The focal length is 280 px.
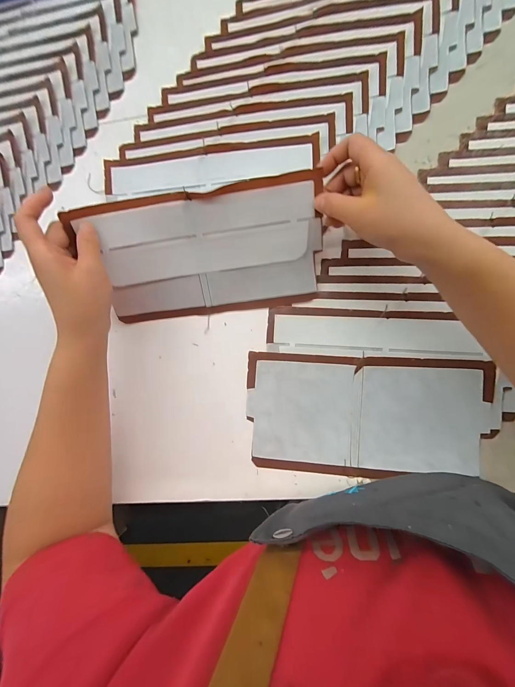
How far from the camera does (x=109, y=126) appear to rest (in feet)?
1.122

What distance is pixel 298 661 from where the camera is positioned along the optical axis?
5.66 inches

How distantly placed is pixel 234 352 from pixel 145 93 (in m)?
0.319

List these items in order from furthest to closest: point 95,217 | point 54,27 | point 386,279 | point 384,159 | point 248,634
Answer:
point 54,27
point 386,279
point 95,217
point 384,159
point 248,634

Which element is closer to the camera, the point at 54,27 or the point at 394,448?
the point at 394,448

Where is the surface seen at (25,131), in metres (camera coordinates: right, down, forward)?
(-0.278, -0.255, 0.341)

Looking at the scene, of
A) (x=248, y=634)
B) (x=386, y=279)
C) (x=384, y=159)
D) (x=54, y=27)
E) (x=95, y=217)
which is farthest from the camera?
(x=54, y=27)

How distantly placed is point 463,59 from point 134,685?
564 millimetres

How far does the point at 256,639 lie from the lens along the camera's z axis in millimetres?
155

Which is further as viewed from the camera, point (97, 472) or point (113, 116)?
point (113, 116)

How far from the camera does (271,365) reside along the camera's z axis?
31.0cm

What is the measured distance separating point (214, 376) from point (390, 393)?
0.615ft

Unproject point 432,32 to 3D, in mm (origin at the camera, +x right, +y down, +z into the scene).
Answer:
(179, -319, 292)

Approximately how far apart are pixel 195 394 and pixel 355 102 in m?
0.359

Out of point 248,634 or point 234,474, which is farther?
point 234,474

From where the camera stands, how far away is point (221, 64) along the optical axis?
31.8cm

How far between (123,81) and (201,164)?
14.9 cm

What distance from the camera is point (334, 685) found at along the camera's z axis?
134mm

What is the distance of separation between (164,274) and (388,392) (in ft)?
0.874

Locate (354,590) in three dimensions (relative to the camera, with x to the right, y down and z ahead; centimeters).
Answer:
(5.6, 14.4, 16.6)

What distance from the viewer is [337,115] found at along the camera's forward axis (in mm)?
302

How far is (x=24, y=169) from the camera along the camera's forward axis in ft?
1.136

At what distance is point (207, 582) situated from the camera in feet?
0.684
